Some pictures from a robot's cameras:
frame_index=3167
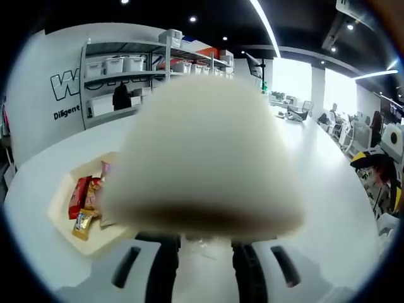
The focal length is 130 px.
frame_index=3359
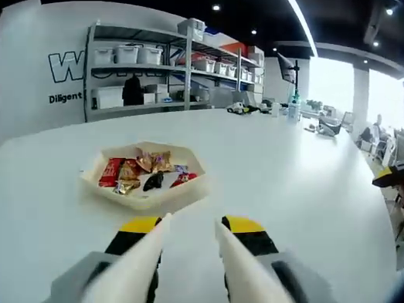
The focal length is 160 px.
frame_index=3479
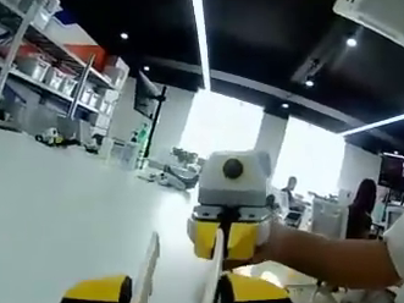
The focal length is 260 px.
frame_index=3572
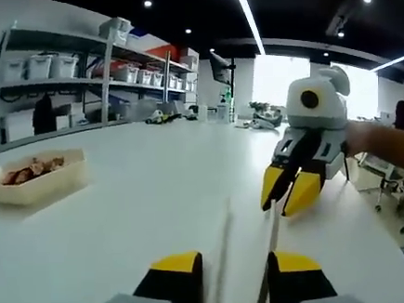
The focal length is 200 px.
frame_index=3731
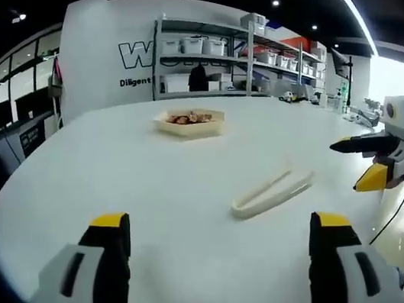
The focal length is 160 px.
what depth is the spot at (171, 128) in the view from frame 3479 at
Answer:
5847mm.
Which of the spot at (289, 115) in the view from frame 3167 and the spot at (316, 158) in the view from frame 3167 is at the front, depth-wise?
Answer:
The spot at (316, 158) in the view from frame 3167.
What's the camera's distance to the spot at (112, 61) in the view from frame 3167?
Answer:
1135mm.
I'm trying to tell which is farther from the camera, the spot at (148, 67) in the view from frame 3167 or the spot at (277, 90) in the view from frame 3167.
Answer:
The spot at (277, 90) in the view from frame 3167.
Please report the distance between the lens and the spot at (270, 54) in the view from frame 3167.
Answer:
3669mm.
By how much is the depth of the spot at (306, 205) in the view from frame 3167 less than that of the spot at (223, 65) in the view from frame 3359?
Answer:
2662mm.
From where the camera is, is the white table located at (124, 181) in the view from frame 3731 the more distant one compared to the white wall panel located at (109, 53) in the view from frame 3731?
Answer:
Nope.
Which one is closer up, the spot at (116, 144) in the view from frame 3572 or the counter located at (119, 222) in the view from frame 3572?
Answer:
The counter located at (119, 222) in the view from frame 3572.
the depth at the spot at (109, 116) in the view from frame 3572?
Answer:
2581mm.
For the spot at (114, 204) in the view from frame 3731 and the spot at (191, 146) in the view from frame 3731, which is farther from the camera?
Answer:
The spot at (191, 146) in the view from frame 3731.
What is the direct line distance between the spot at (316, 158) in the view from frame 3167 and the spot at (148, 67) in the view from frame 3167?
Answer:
2954mm.
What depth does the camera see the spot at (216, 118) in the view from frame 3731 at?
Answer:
494mm.
